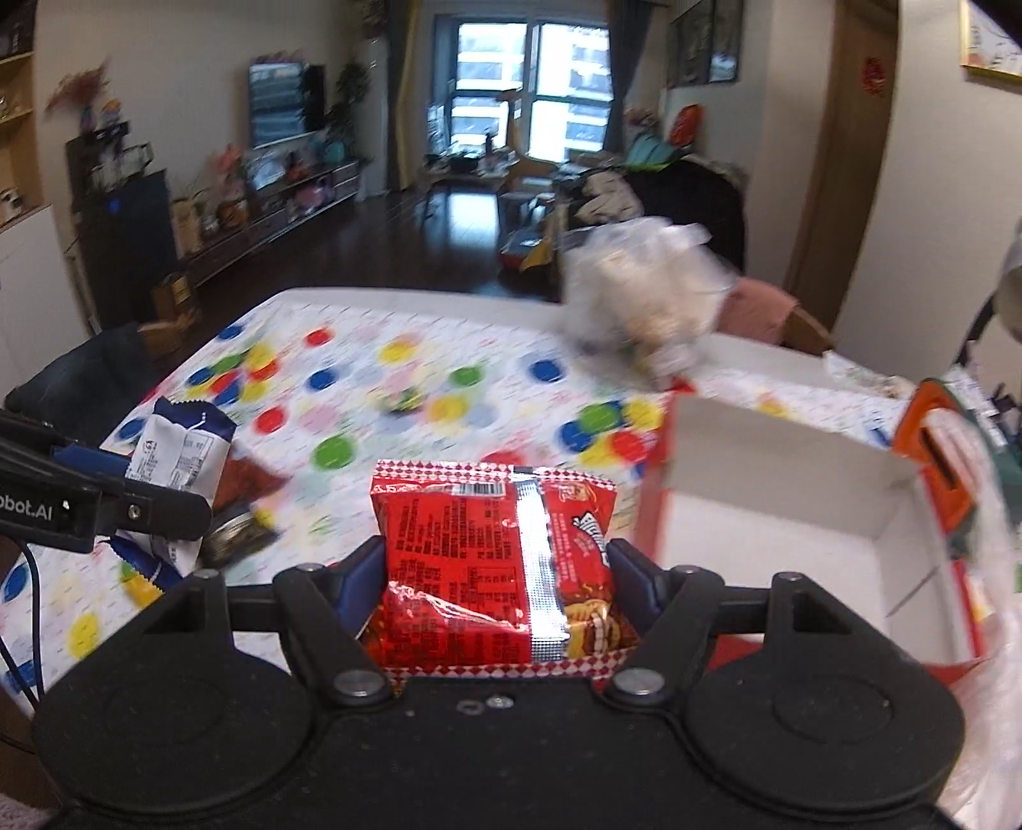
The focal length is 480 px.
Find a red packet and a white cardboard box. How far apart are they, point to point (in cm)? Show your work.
Red packet: at (498, 572), depth: about 12.6 cm
White cardboard box: at (750, 497), depth: about 41.0 cm
Gap in the image plane: about 23.9 cm
Depth gap = 41.0 - 12.6 = 28.4 cm
Total distance = sqrt(gap in the image plane^2 + depth gap^2) = sqrt(23.9^2 + 28.4^2) = 37.1 cm
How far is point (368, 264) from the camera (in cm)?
279.5
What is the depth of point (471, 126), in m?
4.176
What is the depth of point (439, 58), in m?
3.744
